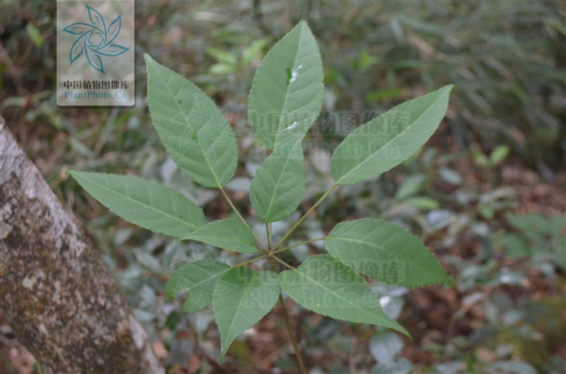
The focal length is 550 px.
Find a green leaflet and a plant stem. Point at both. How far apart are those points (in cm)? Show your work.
Green leaflet: pixel (143, 203), depth ≈ 36.4 cm
Plant stem: pixel (306, 215), depth ≈ 37.9 cm
Gap across the image ≈ 10.9 cm
Depth gap = 37.9 − 36.4 = 1.5 cm
Total distance = √(gap across the image² + depth gap²) = √(10.9² + 1.5²) = 11.0 cm
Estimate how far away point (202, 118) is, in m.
0.372
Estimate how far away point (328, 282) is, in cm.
34.3
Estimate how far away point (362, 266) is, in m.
0.352
